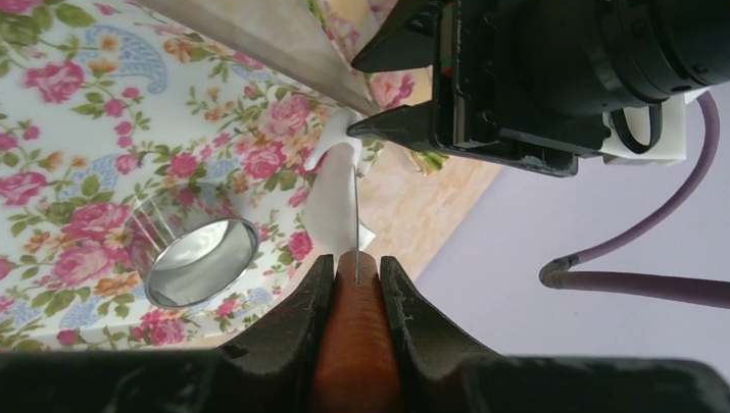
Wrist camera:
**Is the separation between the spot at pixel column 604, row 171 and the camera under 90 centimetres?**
Yes

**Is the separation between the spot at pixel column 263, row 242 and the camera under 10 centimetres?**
No

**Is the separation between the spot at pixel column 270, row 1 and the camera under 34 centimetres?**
Yes

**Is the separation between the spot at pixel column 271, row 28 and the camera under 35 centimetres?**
Yes

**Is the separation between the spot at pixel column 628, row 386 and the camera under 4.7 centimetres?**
Yes

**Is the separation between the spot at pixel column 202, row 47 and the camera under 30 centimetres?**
Yes

